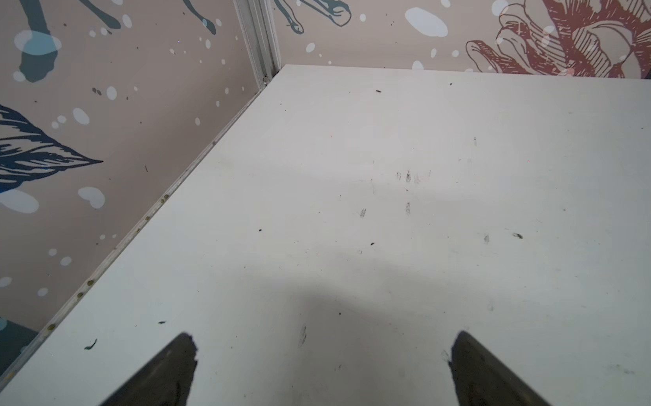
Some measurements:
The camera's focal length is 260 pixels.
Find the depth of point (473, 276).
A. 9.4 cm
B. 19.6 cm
B
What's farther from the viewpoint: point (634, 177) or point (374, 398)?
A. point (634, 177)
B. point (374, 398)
A
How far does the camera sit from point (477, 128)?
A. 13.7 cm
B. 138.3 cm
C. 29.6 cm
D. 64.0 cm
C
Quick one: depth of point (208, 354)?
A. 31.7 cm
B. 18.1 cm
B
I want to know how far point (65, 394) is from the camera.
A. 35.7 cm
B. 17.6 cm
B
